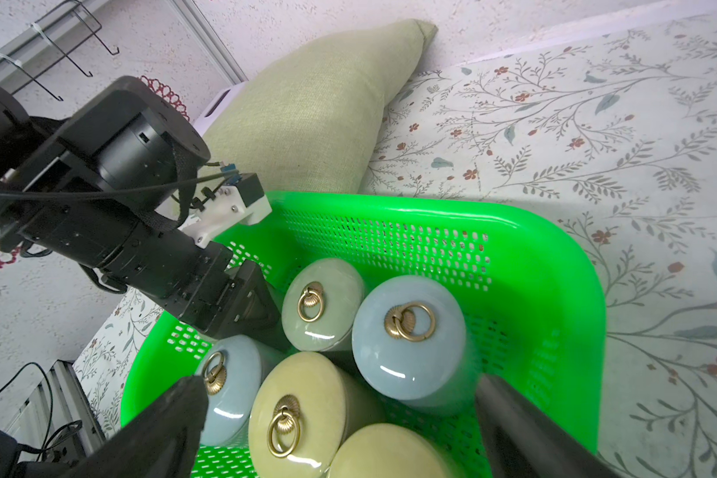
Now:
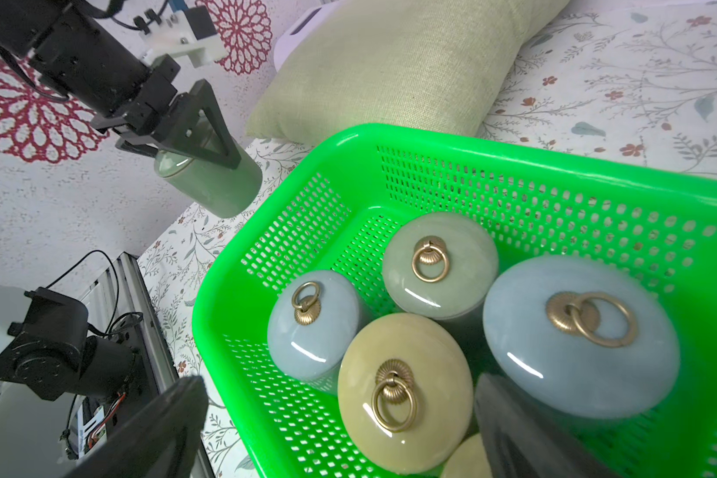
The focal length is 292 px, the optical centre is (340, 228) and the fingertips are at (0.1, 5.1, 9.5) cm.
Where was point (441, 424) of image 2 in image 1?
[321, 437]
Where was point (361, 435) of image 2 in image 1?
[265, 470]
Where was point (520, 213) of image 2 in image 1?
[387, 245]
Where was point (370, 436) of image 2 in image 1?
[271, 468]
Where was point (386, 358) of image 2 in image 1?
[280, 397]
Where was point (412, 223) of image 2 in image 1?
[301, 273]
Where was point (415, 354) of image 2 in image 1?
[300, 385]
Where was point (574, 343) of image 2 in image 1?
[400, 344]
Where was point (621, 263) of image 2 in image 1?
[457, 269]
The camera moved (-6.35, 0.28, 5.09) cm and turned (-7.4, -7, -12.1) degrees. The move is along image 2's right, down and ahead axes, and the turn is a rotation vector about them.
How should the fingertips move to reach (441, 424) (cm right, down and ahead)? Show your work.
Same point in image 1: (321, 437)
Lens distortion: small
Without the rotation = (321, 437) rotated by (7.4, 7, 12.1) degrees = (321, 379)
Parallax in x = 321 - 441 = -120 px
Pixels from centre = 321 - 340 = -19 px
Depth = (focal length × move right - pixels from centre × move ahead) / parallax = (292 × (-6.35) - (-19) × 5.09) / (-120) = (-1854.2 - (-96.71)) / (-120) = -1757.49 / (-120) = 14.6 cm
Right of the camera ≈ 5.0 cm
Down from the camera ≈ 9.1 cm
From the fingertips = (right, down, depth) - fingertips = (5.0, 9.1, 14.6) - (0.1, 5.1, 9.5) = (4.9, 4.0, 5.1) cm
Between the fingers? no
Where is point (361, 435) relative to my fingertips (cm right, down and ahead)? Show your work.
Same point in image 1: (265, 470)
Lens distortion: small
Without the rotation = (265, 470) rotated by (7.4, 7, 12.1) degrees = (267, 392)
Parallax in x = 267 - 361 = -94 px
Pixels from centre = 267 - 340 = -73 px
Depth = (focal length × move right - pixels from centre × move ahead) / parallax = (292 × (-6.35) - (-73) × 5.09) / (-94) = (-1854.2 - (-371.57)) / (-94) = -1482.63 / (-94) = 15.8 cm
Right of the camera ≈ 1.2 cm
Down from the camera ≈ 10.5 cm
From the fingertips = (right, down, depth) - fingertips = (1.2, 10.5, 15.8) - (0.1, 5.1, 9.5) = (1.1, 5.4, 6.3) cm
Between the fingers? no
